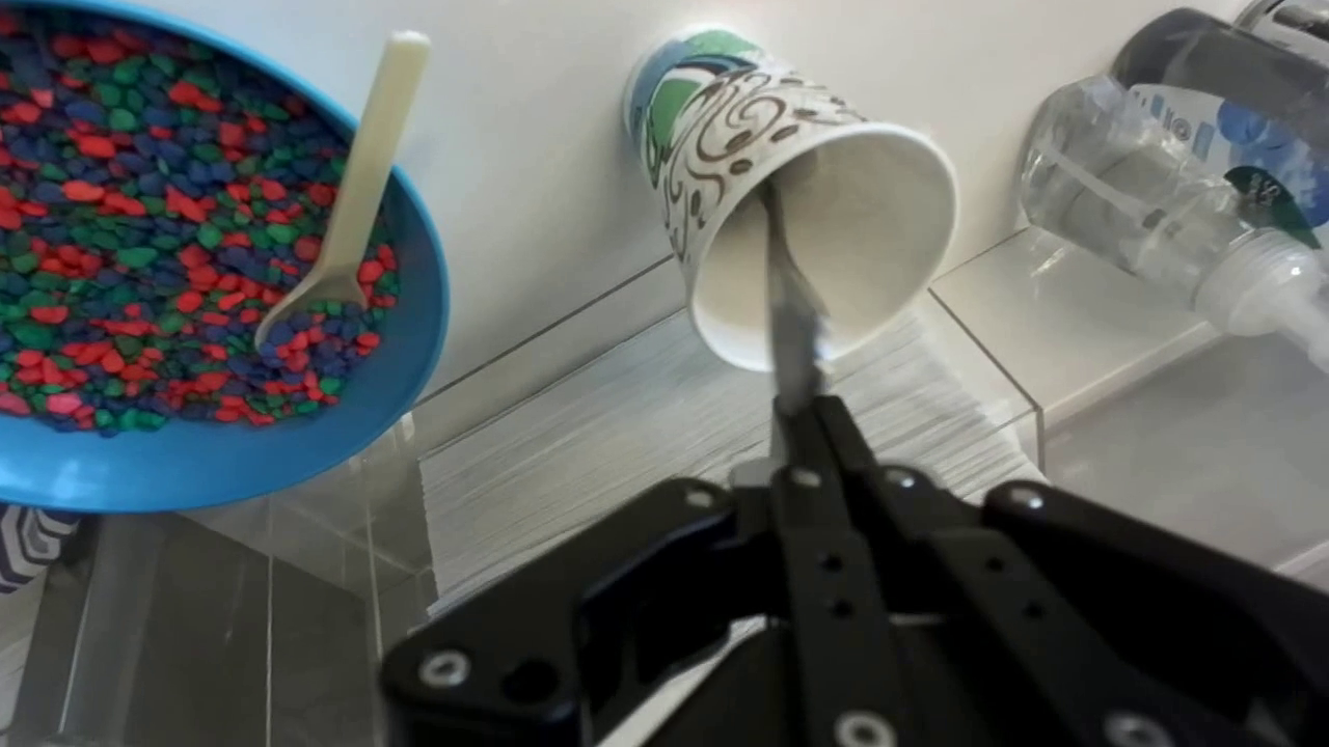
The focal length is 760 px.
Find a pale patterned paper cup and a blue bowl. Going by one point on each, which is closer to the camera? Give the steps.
Pale patterned paper cup: at (731, 120), depth: about 22.2 cm
Blue bowl: at (195, 465), depth: about 27.5 cm
Compare the depths: 22.2 < 27.5
Closer: pale patterned paper cup
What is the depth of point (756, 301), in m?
0.263
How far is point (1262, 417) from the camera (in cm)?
33.6
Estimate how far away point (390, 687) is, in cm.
8.0
